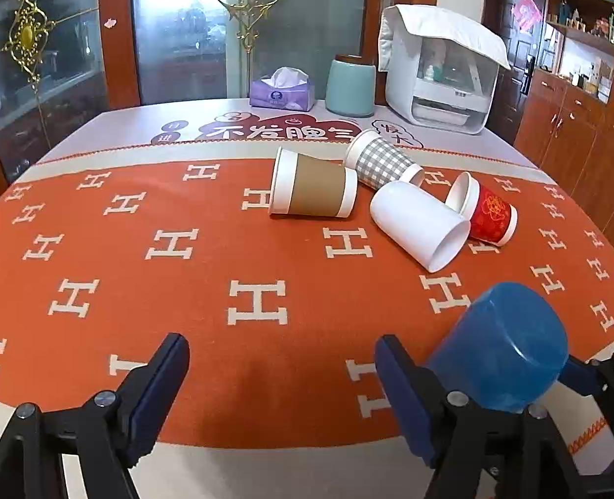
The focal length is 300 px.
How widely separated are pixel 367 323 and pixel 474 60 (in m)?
0.679

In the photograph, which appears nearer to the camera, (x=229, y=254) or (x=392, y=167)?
(x=229, y=254)

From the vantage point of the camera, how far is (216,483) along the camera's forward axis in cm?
13.4

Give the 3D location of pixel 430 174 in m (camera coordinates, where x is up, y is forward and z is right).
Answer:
(0.119, 0.446, 0.198)

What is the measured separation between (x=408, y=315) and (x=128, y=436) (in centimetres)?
22.7

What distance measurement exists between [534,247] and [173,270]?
1.466ft

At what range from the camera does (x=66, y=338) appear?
0.184 m

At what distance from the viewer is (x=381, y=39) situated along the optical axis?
617 millimetres

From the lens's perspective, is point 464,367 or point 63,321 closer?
point 464,367

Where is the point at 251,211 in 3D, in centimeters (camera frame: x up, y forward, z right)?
(4.2, 33.0, -6.0)

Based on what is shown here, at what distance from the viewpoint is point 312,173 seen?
0.292m

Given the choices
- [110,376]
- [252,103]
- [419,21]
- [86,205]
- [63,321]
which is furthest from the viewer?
[252,103]

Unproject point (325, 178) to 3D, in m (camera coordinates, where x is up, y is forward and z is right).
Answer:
(0.069, 0.294, 0.018)

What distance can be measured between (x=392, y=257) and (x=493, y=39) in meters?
0.674

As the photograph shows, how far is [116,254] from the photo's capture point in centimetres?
26.1

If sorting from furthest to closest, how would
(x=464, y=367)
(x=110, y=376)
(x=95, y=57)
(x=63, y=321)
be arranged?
(x=95, y=57)
(x=63, y=321)
(x=110, y=376)
(x=464, y=367)

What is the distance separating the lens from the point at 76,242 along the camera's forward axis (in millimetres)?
267

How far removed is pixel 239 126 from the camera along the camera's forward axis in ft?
1.756

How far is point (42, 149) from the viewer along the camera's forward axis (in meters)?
0.996

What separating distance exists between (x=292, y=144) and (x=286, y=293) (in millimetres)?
307

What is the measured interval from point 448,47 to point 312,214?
57.4 cm

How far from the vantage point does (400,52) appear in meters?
0.573

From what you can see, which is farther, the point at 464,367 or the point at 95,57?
the point at 95,57
